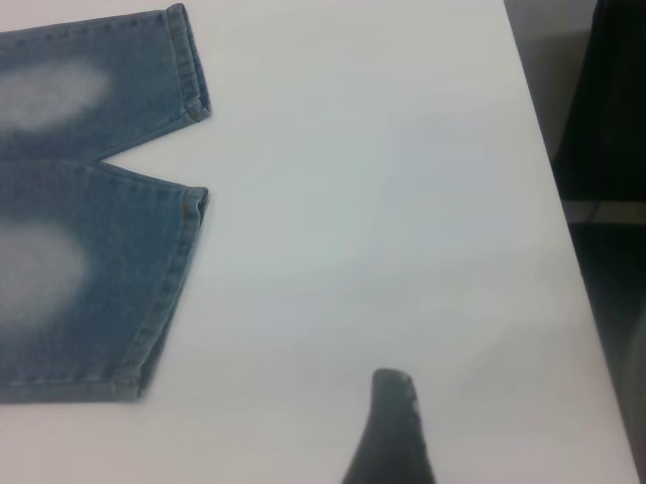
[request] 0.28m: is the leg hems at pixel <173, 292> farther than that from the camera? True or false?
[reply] true
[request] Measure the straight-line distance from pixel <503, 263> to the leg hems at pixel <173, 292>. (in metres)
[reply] around 0.253m
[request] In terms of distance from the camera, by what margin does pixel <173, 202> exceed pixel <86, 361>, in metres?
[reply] around 0.080m
